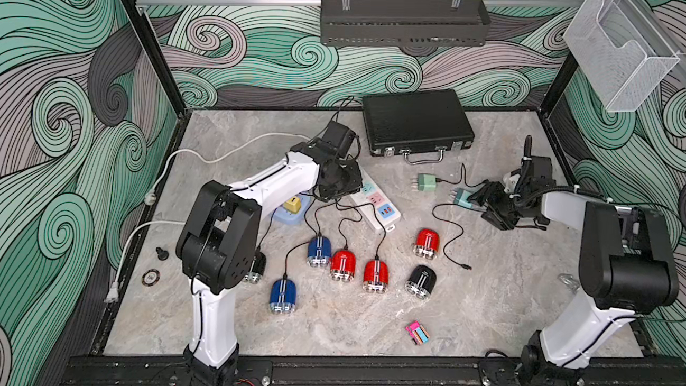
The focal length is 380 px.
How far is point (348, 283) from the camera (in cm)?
87.1
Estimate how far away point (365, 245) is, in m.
0.940
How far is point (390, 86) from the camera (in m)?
1.230
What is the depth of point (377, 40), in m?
1.066
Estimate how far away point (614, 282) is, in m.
0.485
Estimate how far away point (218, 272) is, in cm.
50.9
